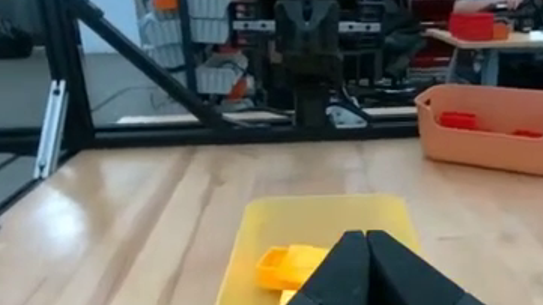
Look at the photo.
Operator: How far back from the lens is the surface at (x=468, y=146)?
a. 23.3 in b. 46.8 in c. 93.9 in
Robot: a.
Operator: How far does the camera sit from the surface at (x=182, y=236)?
a. 71.6 in b. 36.8 in c. 139.3 in d. 18.9 in
Robot: d.
Operator: I need to know if the surface at (x=24, y=101) is closer than 77 in to the camera.
a. Yes b. No
Robot: a.
Operator: Estimate the camera's range to the surface at (x=128, y=140).
a. 45.1 in b. 30.0 in c. 67.9 in
Robot: b.
Operator: What distance is the surface at (x=494, y=245) from the camera at?
a. 35.0 in b. 16.8 in
Robot: b.
Operator: I'd like the distance from the camera to the surface at (x=122, y=242).
a. 66.9 in b. 18.7 in c. 9.9 in d. 35.4 in
Robot: b.
Operator: How far away does the surface at (x=276, y=242) sit from the point where this was shot?
a. 15.9 in b. 31.5 in c. 62.5 in d. 8.0 in
Robot: a.
Operator: Compute the norm of the vector from the surface at (x=128, y=140) to the surface at (x=24, y=101).
a. 36.2 in b. 8.3 in c. 75.5 in d. 17.4 in
Robot: b.
